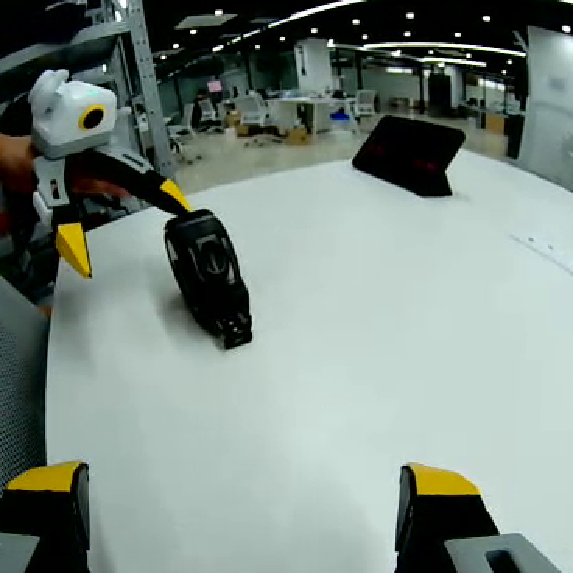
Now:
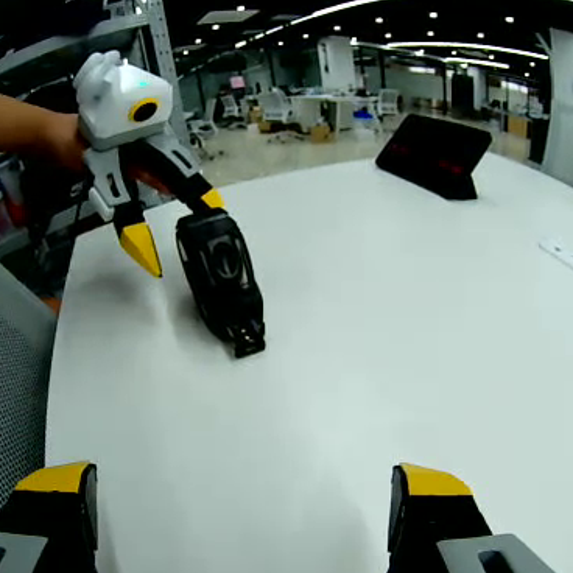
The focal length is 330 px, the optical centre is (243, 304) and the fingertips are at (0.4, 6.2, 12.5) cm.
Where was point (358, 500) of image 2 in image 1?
[352, 497]
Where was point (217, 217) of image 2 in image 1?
[203, 218]
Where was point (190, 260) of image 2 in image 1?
[179, 259]
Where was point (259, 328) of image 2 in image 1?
[246, 320]
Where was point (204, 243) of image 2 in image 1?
[193, 242]
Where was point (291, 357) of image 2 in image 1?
[278, 352]
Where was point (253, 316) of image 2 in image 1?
[240, 310]
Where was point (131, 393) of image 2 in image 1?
[125, 387]
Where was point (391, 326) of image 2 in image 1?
[372, 317]
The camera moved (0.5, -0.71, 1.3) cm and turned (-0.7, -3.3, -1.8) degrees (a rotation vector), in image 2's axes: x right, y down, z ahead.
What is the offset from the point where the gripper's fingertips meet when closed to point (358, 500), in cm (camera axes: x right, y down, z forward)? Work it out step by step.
In image 1: (352, 497)
Lens distortion: too large to triangulate
Estimated depth ≈ 14.4 cm
Right of the camera ≈ 6.0 cm
Down from the camera ≈ 10.3 cm
From the fingertips = (right, down, depth) − fingertips = (6.0, 10.3, 14.4) − (0.4, 6.2, 12.5) = (5.6, 4.1, 1.9) cm
Between the fingers? no
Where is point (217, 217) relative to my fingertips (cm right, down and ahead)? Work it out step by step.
In image 1: (203, 218)
Lens distortion: small
Without the rotation = (203, 218) rotated by (0.7, 3.3, 1.8) degrees = (225, 213)
Parallax in x = 225 − 217 = 8 px, too small to triangulate
Estimated depth ≈ 23.3 cm
Right of the camera ≈ -1.9 cm
Down from the camera ≈ -6.3 cm
From the fingertips = (right, down, depth) − fingertips = (-1.9, -6.3, 23.3) − (0.4, 6.2, 12.5) = (-2.3, -12.5, 10.8) cm
Between the fingers? no
